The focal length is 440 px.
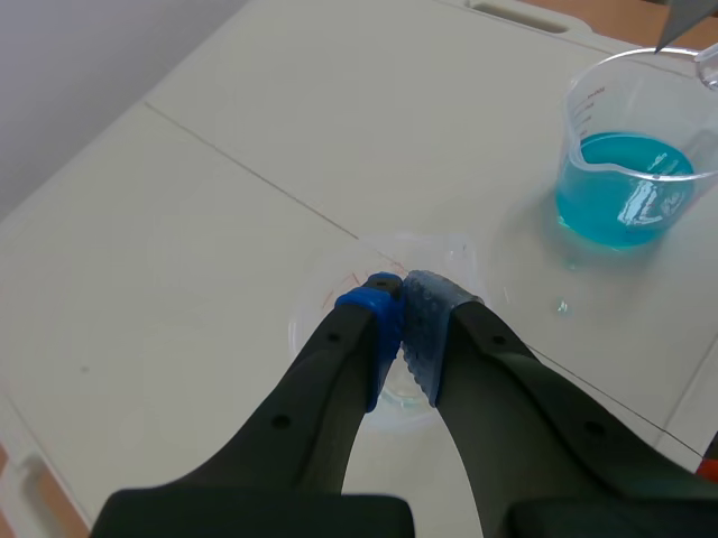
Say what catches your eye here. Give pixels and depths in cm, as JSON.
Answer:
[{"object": "blue solution", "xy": [624, 191], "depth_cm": 23.2}]

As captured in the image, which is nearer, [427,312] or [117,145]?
[427,312]

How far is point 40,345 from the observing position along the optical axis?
35.1cm

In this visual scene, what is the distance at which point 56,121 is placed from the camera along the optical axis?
0.54 metres

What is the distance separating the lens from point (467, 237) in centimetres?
31.6

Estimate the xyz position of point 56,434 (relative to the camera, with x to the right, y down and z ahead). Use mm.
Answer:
(-220, 112, 313)

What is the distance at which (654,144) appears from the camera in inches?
11.09

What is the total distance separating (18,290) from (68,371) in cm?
11.0

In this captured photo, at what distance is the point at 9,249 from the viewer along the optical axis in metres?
0.41

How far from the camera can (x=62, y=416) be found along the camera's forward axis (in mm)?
319

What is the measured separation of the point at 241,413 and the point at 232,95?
12.30 inches

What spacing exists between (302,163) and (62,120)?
1.222 ft

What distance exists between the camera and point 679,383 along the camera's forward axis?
247 mm

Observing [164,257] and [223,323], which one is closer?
[223,323]

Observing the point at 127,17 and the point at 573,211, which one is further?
the point at 127,17

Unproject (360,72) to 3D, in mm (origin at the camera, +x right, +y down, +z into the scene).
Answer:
(-2, -195, 415)

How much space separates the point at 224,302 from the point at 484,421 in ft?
0.94

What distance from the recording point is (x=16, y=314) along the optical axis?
0.37 metres
